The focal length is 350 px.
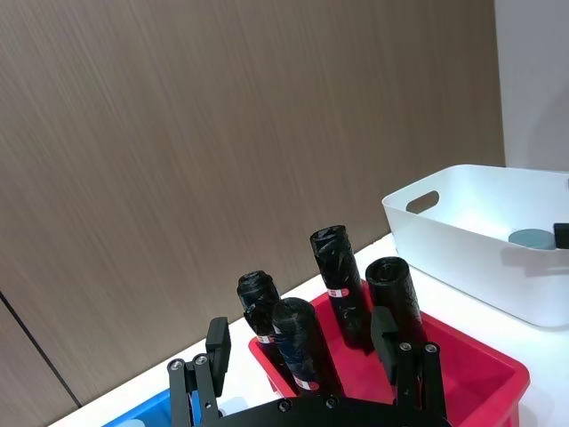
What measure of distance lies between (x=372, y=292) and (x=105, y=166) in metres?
0.39

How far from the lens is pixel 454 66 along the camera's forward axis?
727mm

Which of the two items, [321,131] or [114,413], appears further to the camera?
[321,131]

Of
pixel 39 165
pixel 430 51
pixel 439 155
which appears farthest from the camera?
pixel 439 155

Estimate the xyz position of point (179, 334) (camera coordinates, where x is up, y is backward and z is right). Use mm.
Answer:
(-204, -564, -173)

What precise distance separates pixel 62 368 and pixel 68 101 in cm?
37.0

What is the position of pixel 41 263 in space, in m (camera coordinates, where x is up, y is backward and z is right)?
(-0.073, -0.460, -0.325)

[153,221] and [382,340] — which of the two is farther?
[153,221]

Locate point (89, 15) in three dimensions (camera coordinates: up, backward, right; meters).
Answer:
(0.243, -0.436, -0.248)

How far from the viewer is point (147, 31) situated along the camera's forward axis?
46.7cm

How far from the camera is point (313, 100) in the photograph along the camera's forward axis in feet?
1.96

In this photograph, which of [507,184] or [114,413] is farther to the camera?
[507,184]

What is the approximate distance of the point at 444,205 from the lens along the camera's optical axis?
657 mm

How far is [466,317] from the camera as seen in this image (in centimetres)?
45.7

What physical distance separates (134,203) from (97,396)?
0.30 metres

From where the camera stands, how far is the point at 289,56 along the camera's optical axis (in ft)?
1.85

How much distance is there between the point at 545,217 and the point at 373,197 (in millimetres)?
280

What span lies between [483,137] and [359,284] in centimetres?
57.8

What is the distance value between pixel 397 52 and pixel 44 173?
61.5 centimetres

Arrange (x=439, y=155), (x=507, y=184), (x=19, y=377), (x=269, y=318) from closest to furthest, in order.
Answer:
1. (x=269, y=318)
2. (x=19, y=377)
3. (x=507, y=184)
4. (x=439, y=155)

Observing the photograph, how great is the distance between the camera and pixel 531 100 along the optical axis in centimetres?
75.1

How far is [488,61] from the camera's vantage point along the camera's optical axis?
2.523ft

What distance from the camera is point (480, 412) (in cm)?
27.2
